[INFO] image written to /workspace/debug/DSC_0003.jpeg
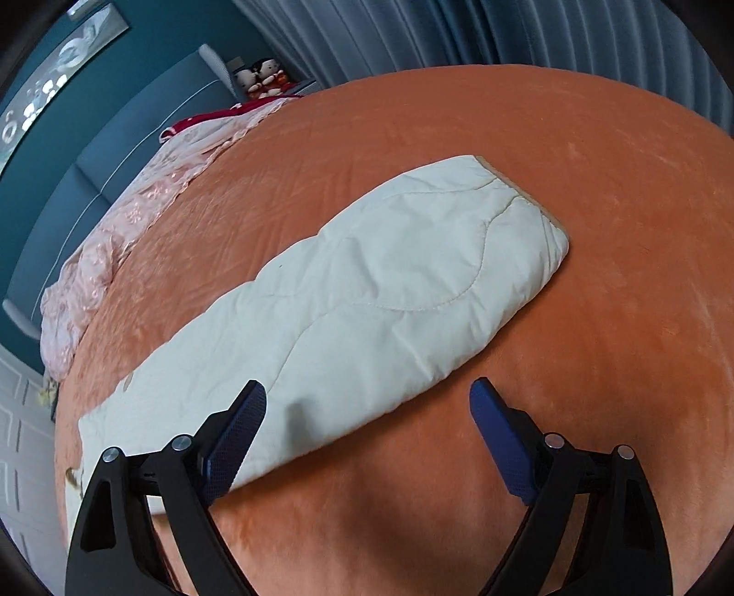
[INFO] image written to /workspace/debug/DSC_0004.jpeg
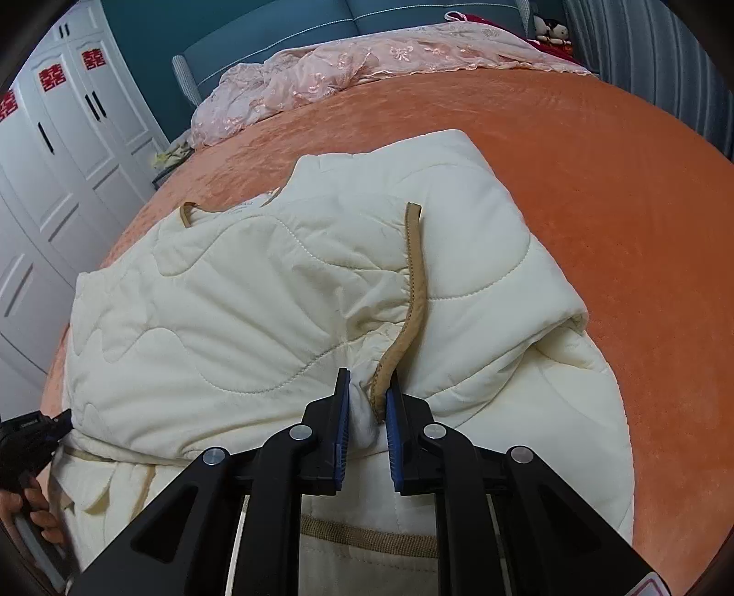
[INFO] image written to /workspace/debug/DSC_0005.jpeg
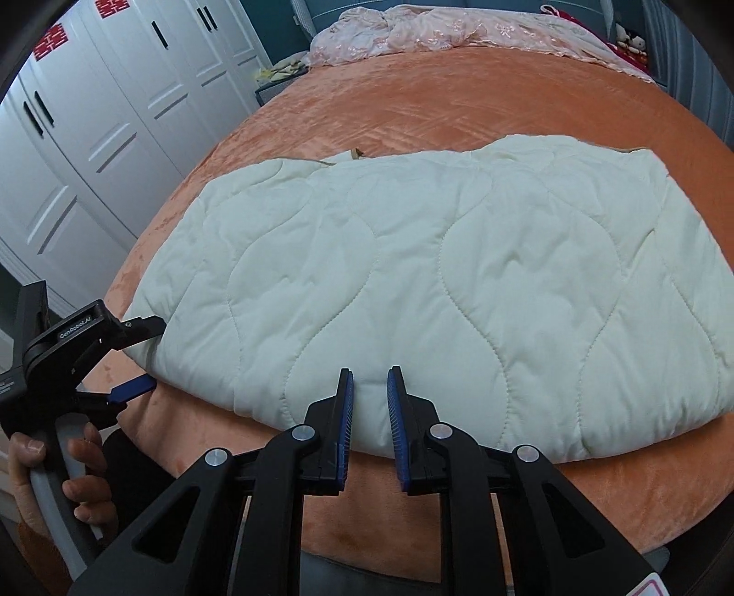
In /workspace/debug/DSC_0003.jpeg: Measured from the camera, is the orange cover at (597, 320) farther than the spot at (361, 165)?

No

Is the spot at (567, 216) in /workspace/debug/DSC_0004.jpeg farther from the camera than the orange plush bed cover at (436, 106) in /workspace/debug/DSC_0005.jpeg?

No

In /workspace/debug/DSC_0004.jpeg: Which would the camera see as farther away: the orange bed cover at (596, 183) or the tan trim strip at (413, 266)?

The orange bed cover

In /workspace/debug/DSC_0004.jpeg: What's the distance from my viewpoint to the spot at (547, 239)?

16.5 centimetres

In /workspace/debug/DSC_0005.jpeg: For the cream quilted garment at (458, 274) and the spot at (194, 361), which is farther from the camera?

The spot at (194, 361)

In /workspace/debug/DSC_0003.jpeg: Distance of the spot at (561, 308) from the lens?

12.7 centimetres

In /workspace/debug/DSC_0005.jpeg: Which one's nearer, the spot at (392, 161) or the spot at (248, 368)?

The spot at (248, 368)

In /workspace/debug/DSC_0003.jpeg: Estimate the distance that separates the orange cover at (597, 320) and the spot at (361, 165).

28.3 centimetres

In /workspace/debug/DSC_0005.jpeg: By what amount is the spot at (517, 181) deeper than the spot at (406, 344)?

2.3 centimetres

